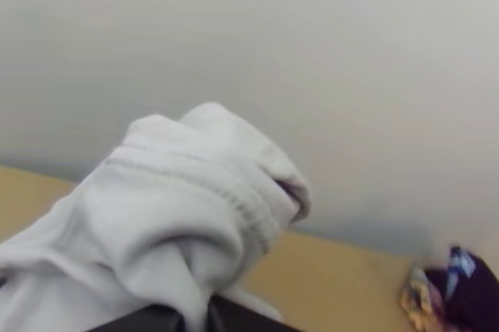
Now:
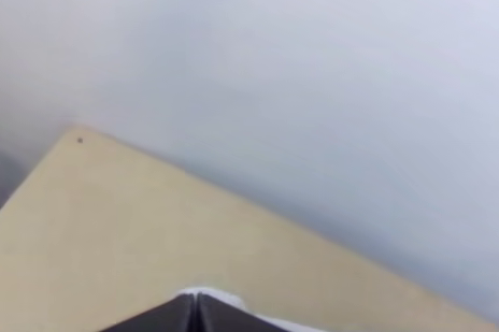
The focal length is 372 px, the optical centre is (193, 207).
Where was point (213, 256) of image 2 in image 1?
[27, 227]
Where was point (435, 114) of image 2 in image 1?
[185, 63]
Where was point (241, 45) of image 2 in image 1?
[11, 51]
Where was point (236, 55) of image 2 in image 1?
[9, 59]
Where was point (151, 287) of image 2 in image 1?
out of view
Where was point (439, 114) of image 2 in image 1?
[188, 62]
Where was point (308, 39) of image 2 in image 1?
[59, 32]
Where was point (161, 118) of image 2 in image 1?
out of view
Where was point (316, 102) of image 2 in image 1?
[80, 80]
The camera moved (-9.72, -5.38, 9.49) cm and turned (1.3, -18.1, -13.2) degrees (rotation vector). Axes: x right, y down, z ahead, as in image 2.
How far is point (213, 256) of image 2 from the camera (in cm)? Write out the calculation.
In image 1: (27, 227)
Lens distortion: too large to triangulate
Depth ~ 43.7 cm
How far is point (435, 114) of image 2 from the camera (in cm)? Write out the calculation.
In image 1: (185, 63)
Lens distortion: too large to triangulate
Depth ~ 34.2 cm
